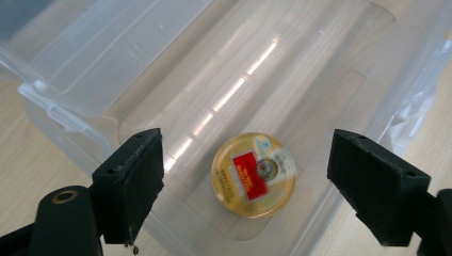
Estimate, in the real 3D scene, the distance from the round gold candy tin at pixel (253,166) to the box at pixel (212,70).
around 0.114 metres
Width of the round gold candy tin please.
around 0.075 metres
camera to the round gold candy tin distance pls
around 0.210 metres
